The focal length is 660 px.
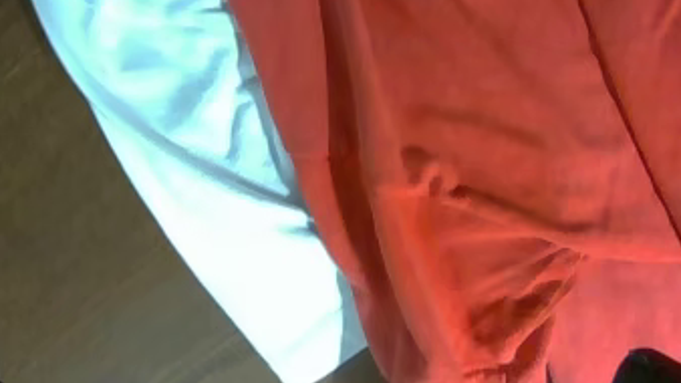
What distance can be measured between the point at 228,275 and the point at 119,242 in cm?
5.1

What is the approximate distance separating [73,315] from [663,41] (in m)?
0.279

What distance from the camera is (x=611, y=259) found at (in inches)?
11.27

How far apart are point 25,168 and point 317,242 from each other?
0.131 meters

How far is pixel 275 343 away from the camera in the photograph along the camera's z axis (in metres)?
0.304

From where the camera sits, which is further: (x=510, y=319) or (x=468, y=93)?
(x=510, y=319)

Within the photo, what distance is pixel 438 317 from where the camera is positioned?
0.889 feet

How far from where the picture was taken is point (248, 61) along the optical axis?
262 millimetres

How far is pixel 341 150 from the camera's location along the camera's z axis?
0.260 metres

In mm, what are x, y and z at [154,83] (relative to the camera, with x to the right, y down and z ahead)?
(-76, -44, 261)

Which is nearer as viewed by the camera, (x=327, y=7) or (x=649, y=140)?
(x=327, y=7)

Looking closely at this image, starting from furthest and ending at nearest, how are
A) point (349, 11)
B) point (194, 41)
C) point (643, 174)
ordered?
1. point (643, 174)
2. point (194, 41)
3. point (349, 11)

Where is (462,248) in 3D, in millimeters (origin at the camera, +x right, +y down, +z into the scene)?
(50, 23, 278)

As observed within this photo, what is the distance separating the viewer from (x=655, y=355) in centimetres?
9.3

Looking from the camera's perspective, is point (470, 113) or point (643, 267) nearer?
point (470, 113)

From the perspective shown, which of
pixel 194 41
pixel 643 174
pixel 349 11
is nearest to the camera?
pixel 349 11

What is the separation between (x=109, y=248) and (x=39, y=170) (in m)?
0.046

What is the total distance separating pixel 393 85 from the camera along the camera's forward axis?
26.0 cm

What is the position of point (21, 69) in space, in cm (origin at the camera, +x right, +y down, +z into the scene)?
(-13.5, -5.1, 26.4)

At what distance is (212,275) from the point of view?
293 mm

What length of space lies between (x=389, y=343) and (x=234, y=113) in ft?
0.389

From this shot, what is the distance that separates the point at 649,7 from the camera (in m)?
0.255
